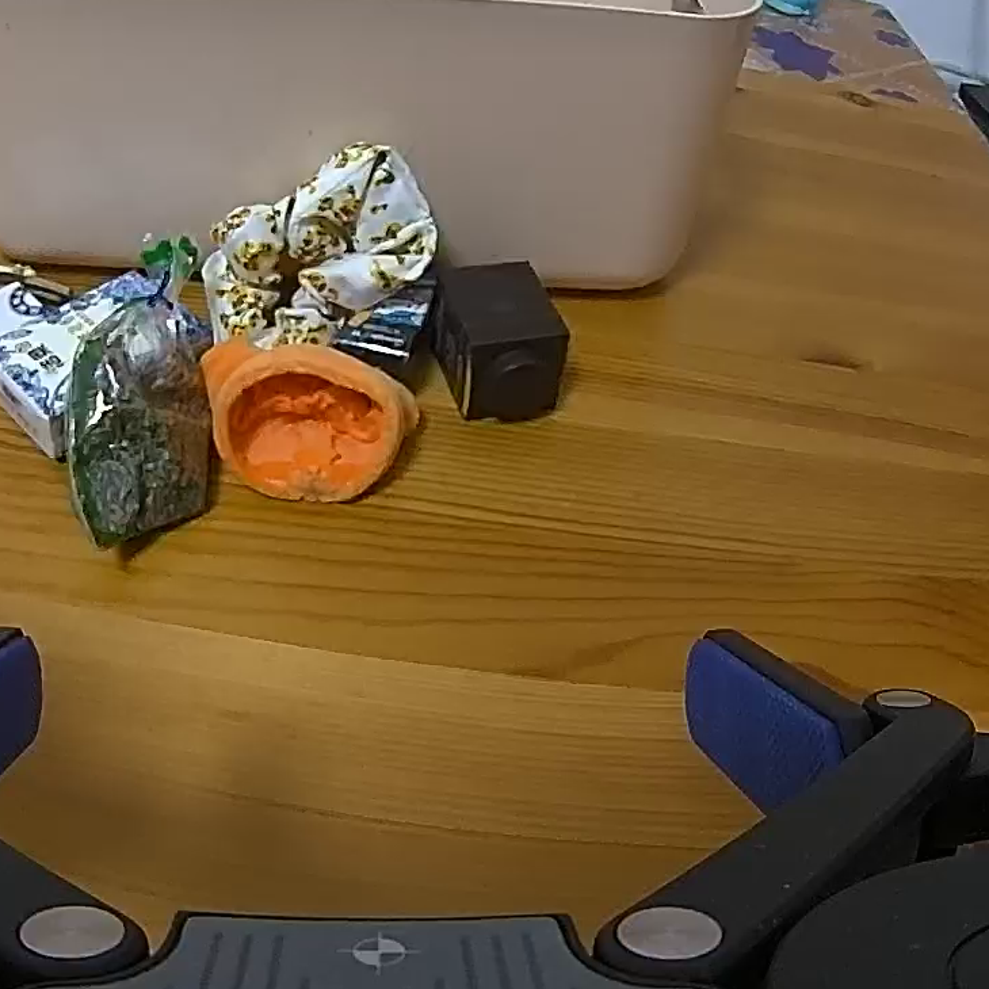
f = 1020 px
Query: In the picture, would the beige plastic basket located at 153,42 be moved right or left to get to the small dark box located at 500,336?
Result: right
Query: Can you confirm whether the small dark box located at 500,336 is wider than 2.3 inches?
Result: No.
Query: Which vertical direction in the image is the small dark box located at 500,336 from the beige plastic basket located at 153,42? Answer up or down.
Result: down
